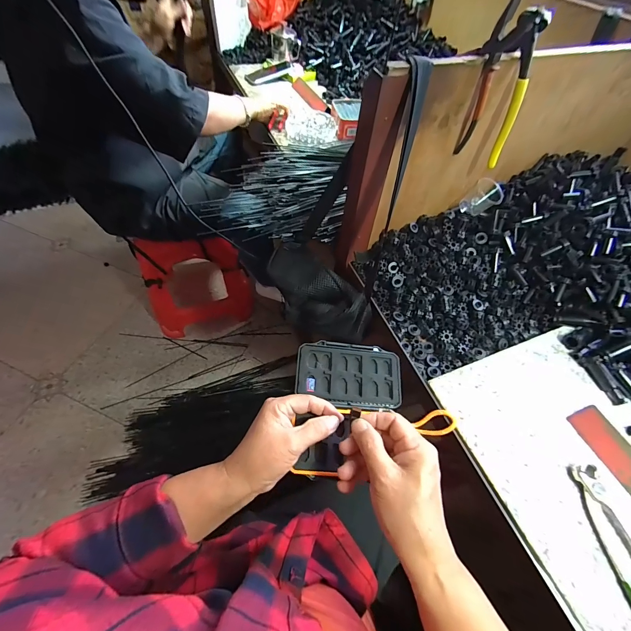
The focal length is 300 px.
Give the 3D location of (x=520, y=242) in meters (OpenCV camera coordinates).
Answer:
(0.336, -0.120, 0.497)

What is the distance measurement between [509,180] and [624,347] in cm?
32.5

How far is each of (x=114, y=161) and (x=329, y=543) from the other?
0.934 m

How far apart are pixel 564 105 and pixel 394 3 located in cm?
97.6

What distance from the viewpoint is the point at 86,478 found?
965mm

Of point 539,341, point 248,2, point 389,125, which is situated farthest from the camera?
point 248,2

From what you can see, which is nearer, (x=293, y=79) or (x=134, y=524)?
(x=134, y=524)

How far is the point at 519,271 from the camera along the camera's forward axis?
494 mm

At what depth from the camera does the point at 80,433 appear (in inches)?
42.94

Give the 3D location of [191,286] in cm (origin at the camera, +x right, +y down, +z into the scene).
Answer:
(-67.5, -15.7, 165.5)

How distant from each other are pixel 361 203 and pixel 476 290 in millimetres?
237

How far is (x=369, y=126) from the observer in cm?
36.6

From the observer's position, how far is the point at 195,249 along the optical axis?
1.073 m

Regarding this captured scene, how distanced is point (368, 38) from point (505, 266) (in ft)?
3.164

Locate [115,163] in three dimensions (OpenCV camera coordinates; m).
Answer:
(-0.502, -0.382, 0.763)

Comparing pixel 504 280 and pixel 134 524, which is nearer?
pixel 134 524

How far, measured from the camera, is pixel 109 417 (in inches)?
44.32

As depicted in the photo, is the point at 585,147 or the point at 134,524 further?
the point at 585,147

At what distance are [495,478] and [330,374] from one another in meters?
0.225

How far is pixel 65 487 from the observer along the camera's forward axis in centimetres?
100.5

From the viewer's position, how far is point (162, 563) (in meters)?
0.273

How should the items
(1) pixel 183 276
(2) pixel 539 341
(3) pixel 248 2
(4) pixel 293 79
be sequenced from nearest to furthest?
(2) pixel 539 341
(4) pixel 293 79
(3) pixel 248 2
(1) pixel 183 276

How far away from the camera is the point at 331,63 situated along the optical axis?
1.016m
